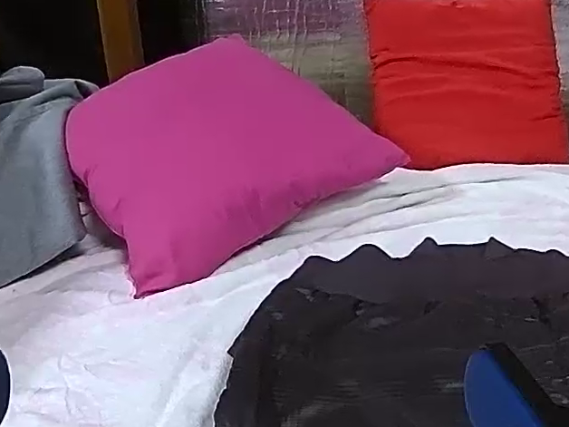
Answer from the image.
the way the red pillow seen at (467, 72) has to move sideways to be horizontally centred in the shot: left.
Carrying the pink cushion seen at (205, 150) to the red pillow seen at (467, 72) means a horizontal move to the right in the frame.
The vertical direction in the picture that takes the pink cushion seen at (205, 150) to the red pillow seen at (467, 72) is up.
